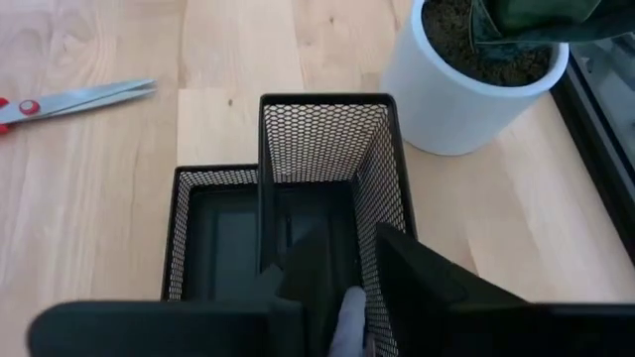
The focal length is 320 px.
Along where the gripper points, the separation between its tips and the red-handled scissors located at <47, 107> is 12.1 cm.
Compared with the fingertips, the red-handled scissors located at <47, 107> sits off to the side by 19.4 cm left.
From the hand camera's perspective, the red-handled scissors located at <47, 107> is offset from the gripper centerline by 2.7 cm up.
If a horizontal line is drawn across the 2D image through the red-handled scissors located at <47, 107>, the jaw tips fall below it.
